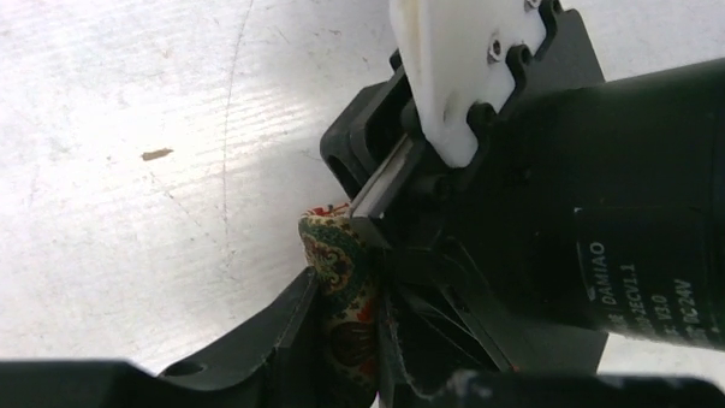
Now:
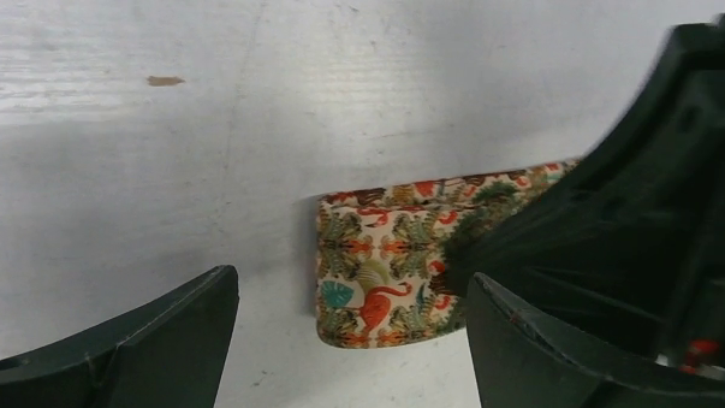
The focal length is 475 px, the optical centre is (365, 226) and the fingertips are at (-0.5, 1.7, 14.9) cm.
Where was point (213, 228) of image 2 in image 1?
[224, 276]
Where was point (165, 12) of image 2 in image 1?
[145, 94]
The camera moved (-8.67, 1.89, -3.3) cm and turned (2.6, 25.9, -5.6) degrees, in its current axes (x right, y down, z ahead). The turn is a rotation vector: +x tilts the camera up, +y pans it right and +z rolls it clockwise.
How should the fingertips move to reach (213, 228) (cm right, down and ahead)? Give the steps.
Match in image 1: (224, 276)
Lens distortion: small
Corrected for the turn = (224, 276) rotated by (-2.6, -25.9, 5.6) degrees = (-79, 286)
Disparity in x = -79 - 213 = -292 px
Pixels from centre = -79 - 365 = -444 px
Depth = (focal length × move right - pixels from centre × move ahead) / disparity = (475 × (-8.67) - (-444) × (-3.3)) / (-292) = (-4118.25 - 1465.2) / (-292) = -5583.45 / (-292) = 19.1 cm
Right of the camera = (x - centre x) × depth / focal length = (213 - 365) × 19.1 / 475 = -6.1 cm
Down from the camera = (y - centre y) × depth / focal length = (228 - 226) × 19.1 / 475 = 0.1 cm
Offset = (right, down, depth) - fingertips = (-6.1, 0.1, 19.1) - (-0.5, 1.7, 14.9) = (-5.6, -1.6, 4.2) cm
If I closed now, would that point be between the fingertips? no
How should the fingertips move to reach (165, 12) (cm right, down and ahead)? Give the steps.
Match in image 1: (145, 94)
Lens distortion: small
Corrected for the turn = (145, 94) rotated by (-2.6, -25.9, 5.6) degrees = (-185, 25)
Disparity in x = -185 - 165 = -350 px
Pixels from centre = -185 - 365 = -550 px
Depth = (focal length × move right - pixels from centre × move ahead) / disparity = (475 × (-8.67) - (-550) × (-3.3)) / (-350) = (-4118.25 - 1815) / (-350) = -5933.25 / (-350) = 17.0 cm
Right of the camera ≈ -7.3 cm
Down from the camera ≈ -7.8 cm
Offset = (right, down, depth) - fingertips = (-7.3, -7.8, 17.0) - (-0.5, 1.7, 14.9) = (-6.8, -9.5, 2.1) cm
If I closed now, would that point be between the fingertips? no
